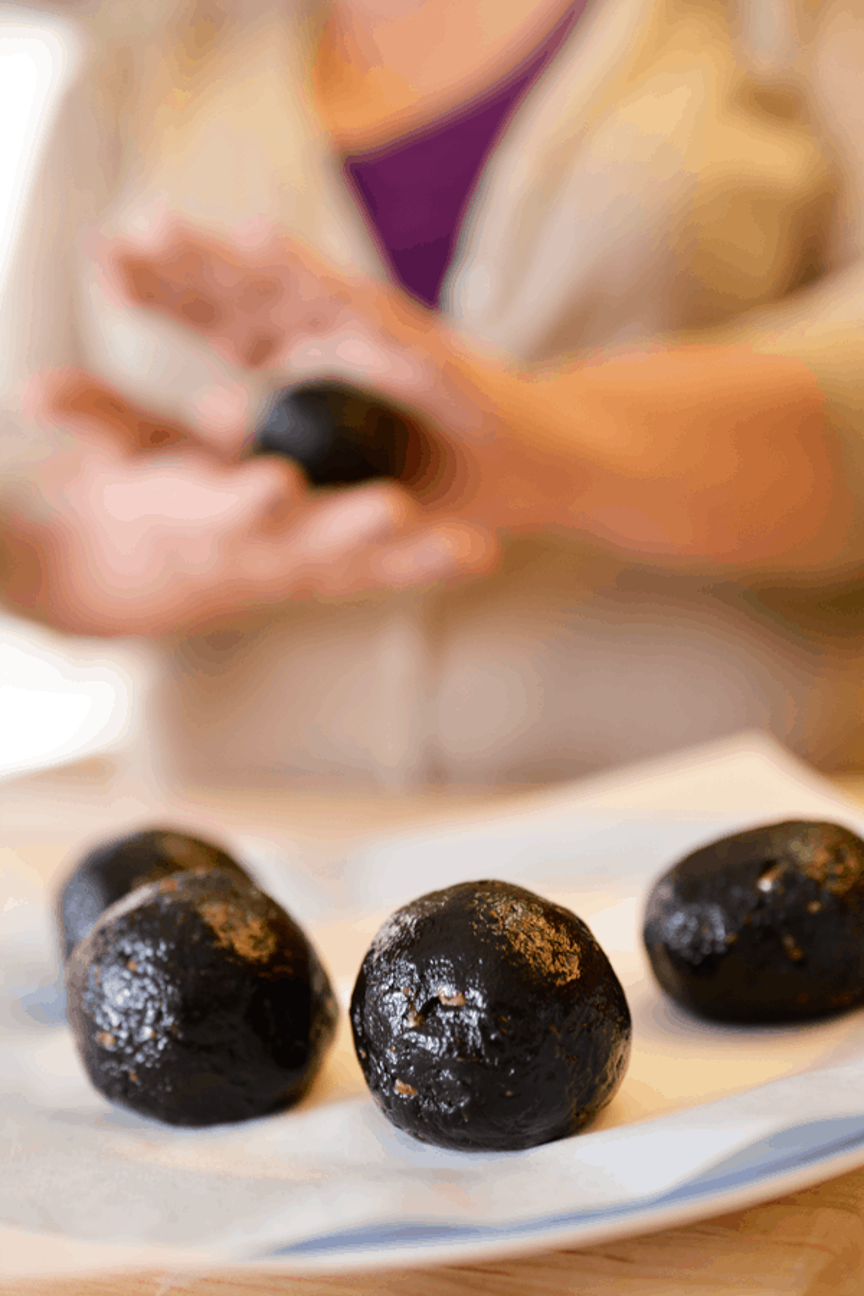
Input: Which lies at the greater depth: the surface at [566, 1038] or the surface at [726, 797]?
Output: The surface at [726, 797] is more distant.
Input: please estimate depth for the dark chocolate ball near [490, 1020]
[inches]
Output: The dark chocolate ball near [490, 1020] sits about 10.8 inches away.
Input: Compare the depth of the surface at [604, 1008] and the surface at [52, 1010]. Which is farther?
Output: I'd go with the surface at [52, 1010].
